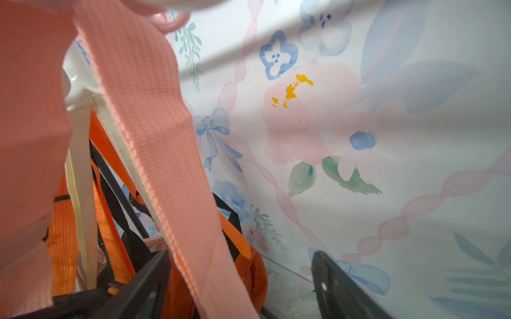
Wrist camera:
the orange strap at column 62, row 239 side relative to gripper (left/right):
left
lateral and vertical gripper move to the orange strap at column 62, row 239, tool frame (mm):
left: 248 and down: 112
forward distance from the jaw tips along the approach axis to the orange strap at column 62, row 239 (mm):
107
